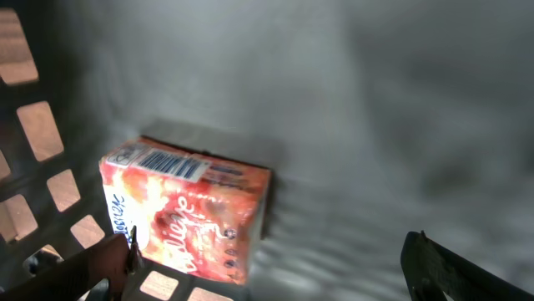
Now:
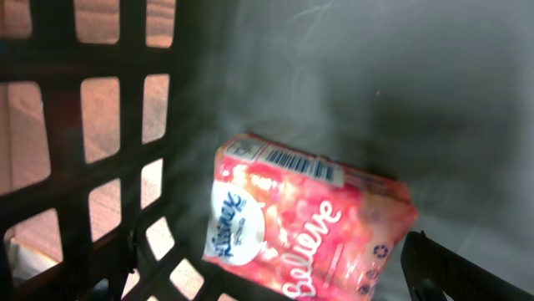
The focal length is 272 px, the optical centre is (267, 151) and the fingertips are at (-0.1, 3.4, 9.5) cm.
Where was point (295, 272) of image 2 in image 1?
[178, 253]
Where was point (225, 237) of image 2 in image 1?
[123, 229]
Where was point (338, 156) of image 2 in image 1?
[217, 150]
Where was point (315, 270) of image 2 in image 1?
[190, 251]
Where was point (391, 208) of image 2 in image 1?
[233, 198]
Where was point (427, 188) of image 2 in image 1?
[295, 172]
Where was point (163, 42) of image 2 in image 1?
[28, 75]
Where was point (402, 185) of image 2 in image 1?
[266, 172]
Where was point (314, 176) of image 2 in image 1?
[174, 175]
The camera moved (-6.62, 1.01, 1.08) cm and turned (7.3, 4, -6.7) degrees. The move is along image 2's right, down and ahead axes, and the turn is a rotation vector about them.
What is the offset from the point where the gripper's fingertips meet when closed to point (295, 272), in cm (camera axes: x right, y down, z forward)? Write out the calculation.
Match in image 1: (178, 253)
Lens distortion: small
With the camera's turn undone = (178, 253) rotated by (-7.3, -4, 6.7) degrees = (136, 285)
Parallax in x = 136 − 295 = -159 px
Pixels from centre = 136 − 267 = -131 px
Depth = (focal length × move right − pixels from centre × move ahead) / parallax = (272 × (-6.62) − (-131) × 1.08) / (-159) = (-1800.64 − (-141.48)) / (-159) = -1659.16 / (-159) = 10.4 cm
Right of the camera = (x − centre x) × depth / focal length = (295 − 267) × 10.4 / 272 = 1.1 cm
Down from the camera = (y − centre y) × depth / focal length = (272 − 151) × 10.4 / 272 = 4.6 cm
From the fingertips = (right, down, depth) − fingertips = (1.1, 4.6, 10.4) − (-0.1, 3.4, 9.5) = (1.2, 1.2, 0.9) cm
Would closing now pinch that exact spot? maybe
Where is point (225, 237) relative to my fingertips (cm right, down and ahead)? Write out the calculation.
Match in image 1: (123, 229)
Lens distortion: small
With the camera's turn undone = (123, 229) rotated by (-7.3, -4, 6.7) degrees = (80, 252)
Parallax in x = 80 − 225 = -145 px
Pixels from centre = 80 − 267 = -187 px
Depth = (focal length × move right − pixels from centre × move ahead) / parallax = (272 × (-6.62) − (-187) × 1.08) / (-145) = (-1800.64 − (-201.96)) / (-145) = -1598.68 / (-145) = 11.0 cm
Right of the camera = (x − centre x) × depth / focal length = (225 − 267) × 11.0 / 272 = -1.7 cm
Down from the camera = (y − centre y) × depth / focal length = (237 − 151) × 11.0 / 272 = 3.5 cm
From the fingertips = (right, down, depth) − fingertips = (-1.7, 3.5, 11.0) − (-0.1, 3.4, 9.5) = (-1.6, 0.1, 1.5) cm
Would closing now pinch that exact spot? maybe
